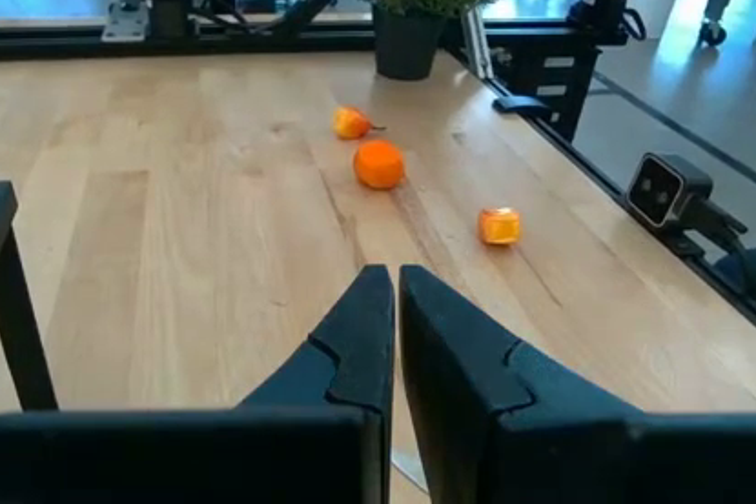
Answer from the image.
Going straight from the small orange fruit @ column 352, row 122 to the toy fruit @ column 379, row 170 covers 0.092 m.
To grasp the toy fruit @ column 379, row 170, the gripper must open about 0.039 m.
